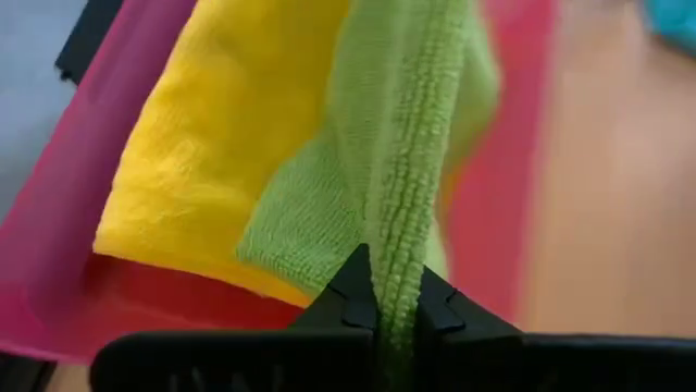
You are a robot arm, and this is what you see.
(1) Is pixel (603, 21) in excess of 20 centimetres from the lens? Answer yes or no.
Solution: yes
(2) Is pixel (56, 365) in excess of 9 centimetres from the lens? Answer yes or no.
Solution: yes
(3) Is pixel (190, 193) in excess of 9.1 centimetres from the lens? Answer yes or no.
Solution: yes
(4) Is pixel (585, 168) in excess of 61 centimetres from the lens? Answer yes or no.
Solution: no
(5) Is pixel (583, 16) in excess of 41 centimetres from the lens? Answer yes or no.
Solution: no
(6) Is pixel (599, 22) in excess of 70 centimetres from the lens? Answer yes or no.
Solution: no
